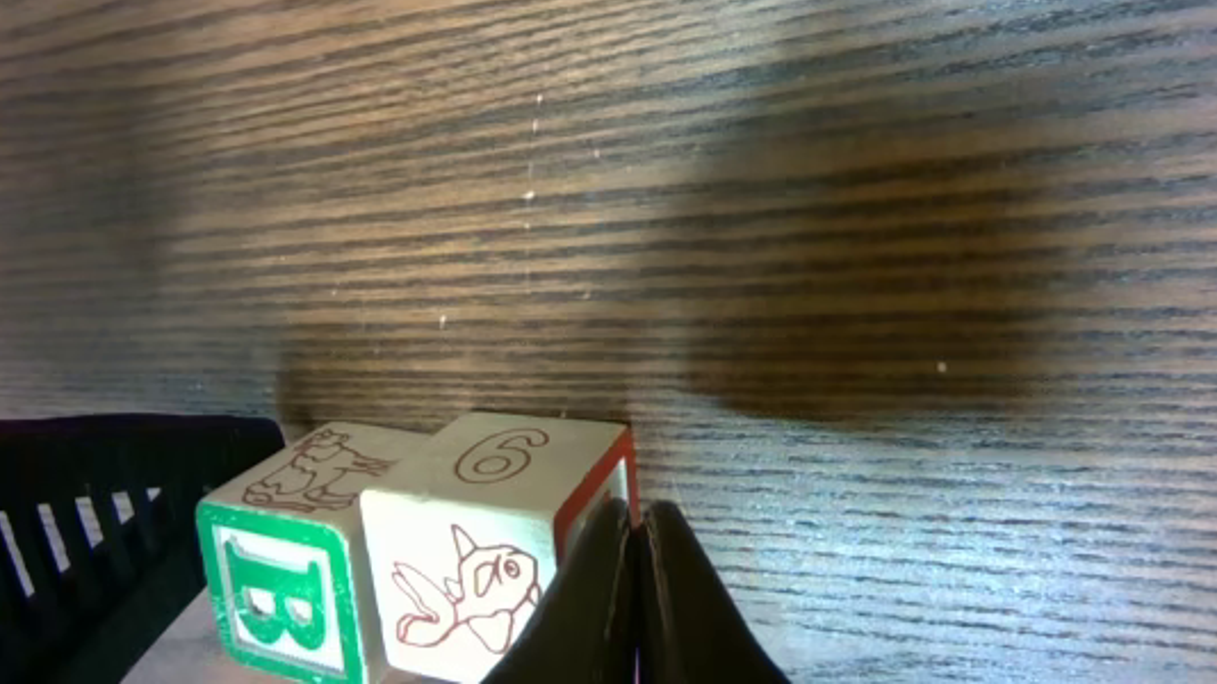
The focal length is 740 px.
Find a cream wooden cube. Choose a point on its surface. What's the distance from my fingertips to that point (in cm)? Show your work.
Where the fingertips would meet: at (632, 542), depth ≈ 9.5 cm
Cream wooden cube: at (475, 511), depth ≈ 9.7 cm
Ahead = object depth - fingertip depth = 9.7 - 9.5 = 0.2 cm
Right of the fingertips ≈ -2.1 cm
Down from the fingertips ≈ -0.3 cm
Distance = √(ahead² + right² + down²) = √(0.2² + (-2.1)² + (-0.3)²) = 2.1 cm
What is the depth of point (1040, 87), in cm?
9.0
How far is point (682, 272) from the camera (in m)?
0.111
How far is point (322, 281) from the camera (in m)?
0.135
